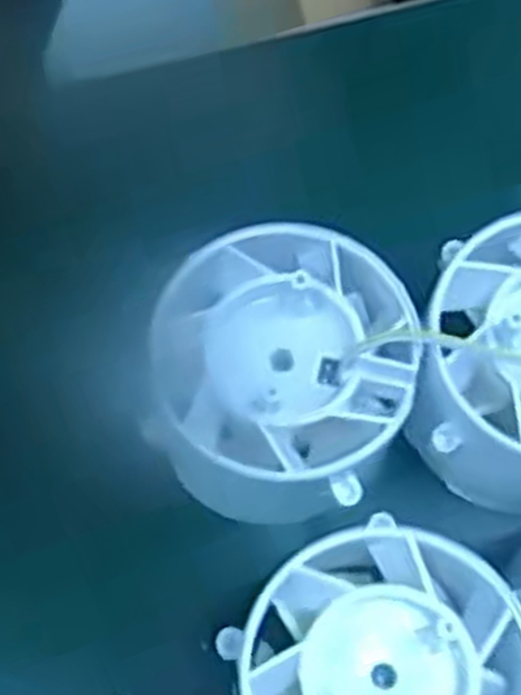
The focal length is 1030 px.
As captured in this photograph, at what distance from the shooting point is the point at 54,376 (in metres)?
0.215

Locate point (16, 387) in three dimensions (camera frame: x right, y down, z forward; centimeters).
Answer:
(-5.2, 0.8, 21.5)

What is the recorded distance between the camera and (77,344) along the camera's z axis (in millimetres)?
212

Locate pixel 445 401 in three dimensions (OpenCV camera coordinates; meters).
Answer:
(0.034, 0.010, 0.190)

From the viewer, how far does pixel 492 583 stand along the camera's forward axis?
0.173m

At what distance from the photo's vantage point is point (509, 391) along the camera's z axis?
187 mm

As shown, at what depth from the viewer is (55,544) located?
0.218 m

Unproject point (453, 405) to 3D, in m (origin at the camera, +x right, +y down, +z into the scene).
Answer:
(0.035, 0.011, 0.189)

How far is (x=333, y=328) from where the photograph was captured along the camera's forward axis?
0.193 metres

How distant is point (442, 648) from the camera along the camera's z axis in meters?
0.171

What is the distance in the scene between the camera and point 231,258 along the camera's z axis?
0.197 metres

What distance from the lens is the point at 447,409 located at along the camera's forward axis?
191 mm
